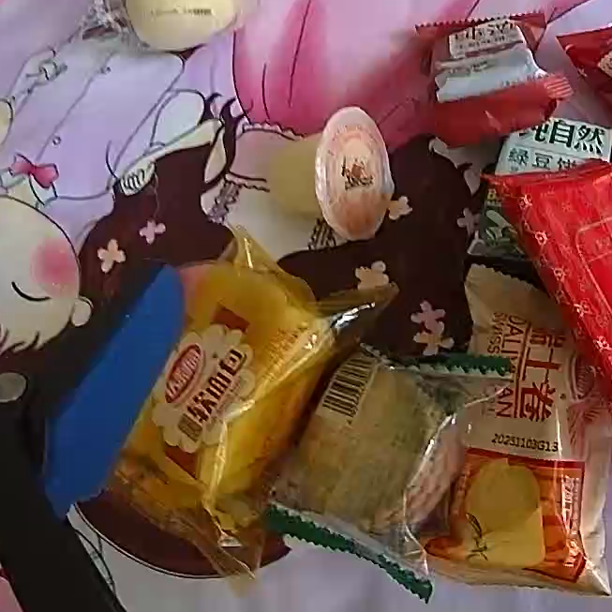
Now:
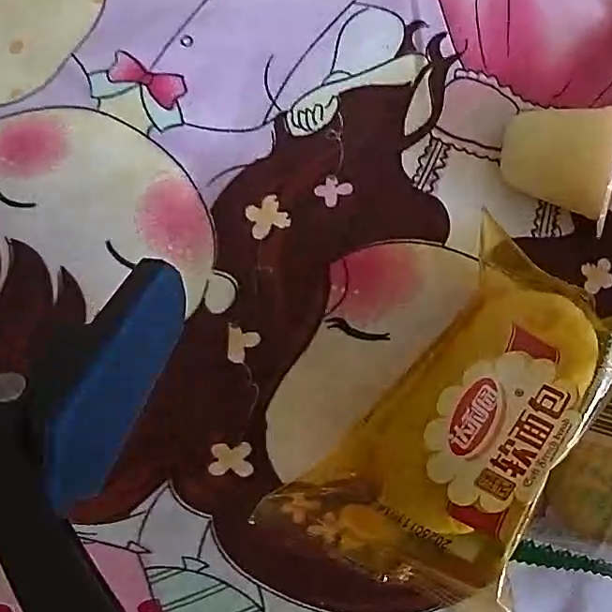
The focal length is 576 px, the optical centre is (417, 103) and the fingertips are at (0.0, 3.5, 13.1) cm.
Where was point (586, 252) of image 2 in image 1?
[360, 257]
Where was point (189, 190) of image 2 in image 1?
[64, 242]
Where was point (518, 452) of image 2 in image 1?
[205, 401]
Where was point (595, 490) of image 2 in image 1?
[329, 465]
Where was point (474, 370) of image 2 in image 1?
[186, 339]
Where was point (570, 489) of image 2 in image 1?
[312, 464]
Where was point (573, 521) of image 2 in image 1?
[308, 492]
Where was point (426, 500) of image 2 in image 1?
[152, 440]
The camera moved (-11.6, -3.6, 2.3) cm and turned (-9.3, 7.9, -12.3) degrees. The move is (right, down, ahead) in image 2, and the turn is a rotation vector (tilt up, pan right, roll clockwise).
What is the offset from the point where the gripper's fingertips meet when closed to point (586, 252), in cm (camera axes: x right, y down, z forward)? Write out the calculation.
Same point in image 1: (360, 257)
Lens distortion: large, but it mostly cancels out here
With the camera's turn undone = (360, 257) rotated by (9.3, -7.9, 12.3) degrees = (259, 139)
Shift in x = 259 - 586 = -327 px
Pixels from centre = 259 - 417 = -158 px
Depth = (focal length * move right - pixels from centre * move ahead) / shift = (576 * (-11.6) - (-158) * 2.3) / (-327) = (-6681.6 - (-363.4)) / (-327) = -6318.2 / (-327) = 19.3 cm
Right of the camera: about 6.0 cm
Down from the camera: about 5.3 cm
From the fingertips = (right, down, depth) - fingertips = (6.0, 5.3, 19.3) - (0.0, 3.5, 13.1) = (6.0, 1.8, 6.2) cm
Between the fingers? no
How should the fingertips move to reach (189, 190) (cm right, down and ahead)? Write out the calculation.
Same point in image 1: (64, 242)
Lens distortion: too large to triangulate
Estimated depth: about 16.5 cm
Right of the camera: about -7.0 cm
Down from the camera: about 2.7 cm
From the fingertips = (right, down, depth) - fingertips = (-7.0, 2.7, 16.5) - (0.0, 3.5, 13.1) = (-7.0, -0.8, 3.4) cm
Between the fingers? no
